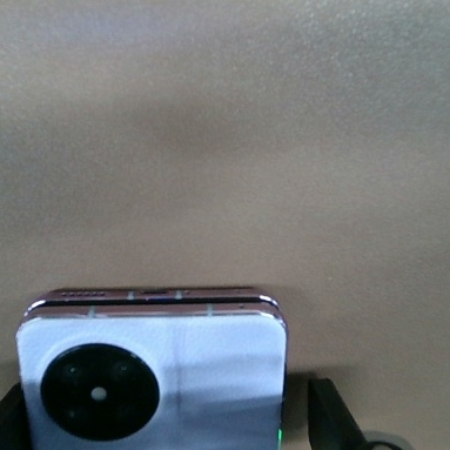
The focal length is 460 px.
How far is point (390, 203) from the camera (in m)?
0.126
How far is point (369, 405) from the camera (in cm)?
14.7
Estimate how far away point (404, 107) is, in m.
0.119
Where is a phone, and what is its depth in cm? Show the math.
Location: (153, 385)
Edges: (25, 395), (282, 395)
Apparent span = 282 - 25 = 257 px
Physical span: about 7.0 cm
Depth = focal length * physical span / apparent span = 460 * 7.0 / 257 = 12.5 cm
